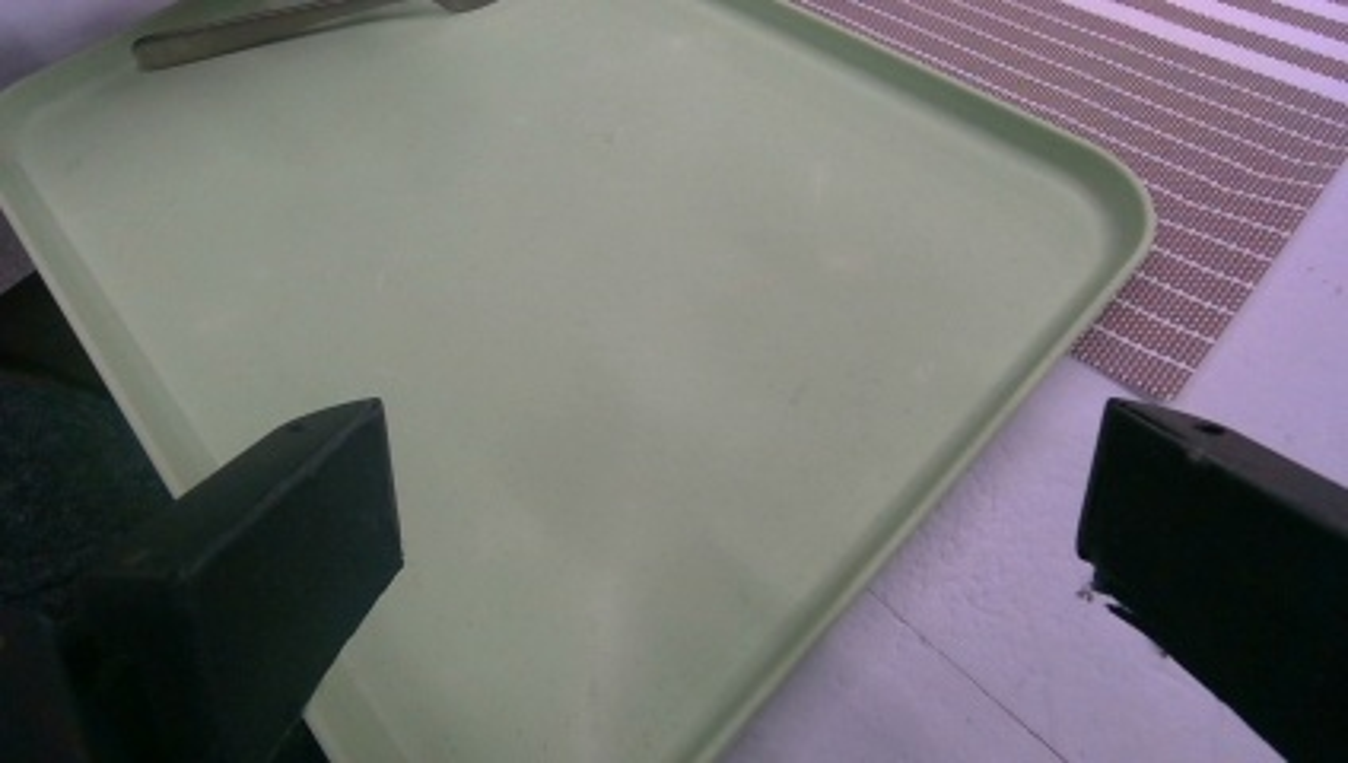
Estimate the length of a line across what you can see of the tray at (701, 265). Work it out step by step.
True span ≈ 26.5 cm
Edge pixels: (108, 384), (1036, 376)
Apparent span = √((1036 − 108)² + (384 − 376)²) = 928 px
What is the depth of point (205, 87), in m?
0.295
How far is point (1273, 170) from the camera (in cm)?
22.4
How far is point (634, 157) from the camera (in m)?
0.250
